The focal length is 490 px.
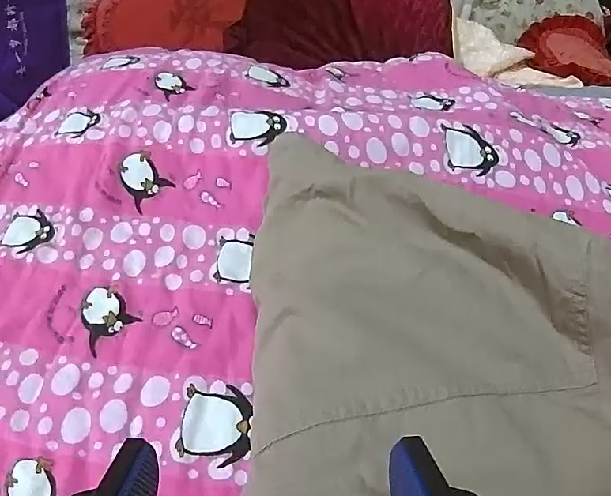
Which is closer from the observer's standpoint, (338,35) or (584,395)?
(584,395)

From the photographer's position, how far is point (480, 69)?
0.773 meters

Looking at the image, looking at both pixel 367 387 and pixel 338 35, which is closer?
pixel 367 387

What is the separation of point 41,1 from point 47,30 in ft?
0.167

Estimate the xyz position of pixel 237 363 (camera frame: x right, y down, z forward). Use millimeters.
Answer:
(-41, 70, 288)

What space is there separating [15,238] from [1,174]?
9.8cm

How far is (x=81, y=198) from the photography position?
38.3 cm

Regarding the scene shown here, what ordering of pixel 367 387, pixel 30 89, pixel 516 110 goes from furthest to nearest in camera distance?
pixel 30 89, pixel 516 110, pixel 367 387

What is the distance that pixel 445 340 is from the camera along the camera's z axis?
0.216 metres

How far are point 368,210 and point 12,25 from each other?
0.648m

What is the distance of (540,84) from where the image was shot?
2.411 ft

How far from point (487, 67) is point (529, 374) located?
70.9 cm

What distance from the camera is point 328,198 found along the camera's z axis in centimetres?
28.6

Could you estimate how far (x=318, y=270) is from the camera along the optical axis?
24.6 cm

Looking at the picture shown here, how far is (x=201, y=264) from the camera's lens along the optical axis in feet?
1.152

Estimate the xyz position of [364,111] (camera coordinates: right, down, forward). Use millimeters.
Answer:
(55, -126, 435)

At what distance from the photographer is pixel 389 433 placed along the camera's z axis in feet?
0.590

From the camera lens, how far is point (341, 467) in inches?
6.56

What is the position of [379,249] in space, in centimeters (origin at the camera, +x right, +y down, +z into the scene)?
(3.8, 0.1, 25.1)

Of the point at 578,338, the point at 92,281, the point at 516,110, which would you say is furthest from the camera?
the point at 516,110

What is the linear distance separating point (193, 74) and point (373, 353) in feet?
1.335

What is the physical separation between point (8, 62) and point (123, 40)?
0.933ft

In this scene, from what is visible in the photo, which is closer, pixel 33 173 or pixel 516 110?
pixel 33 173
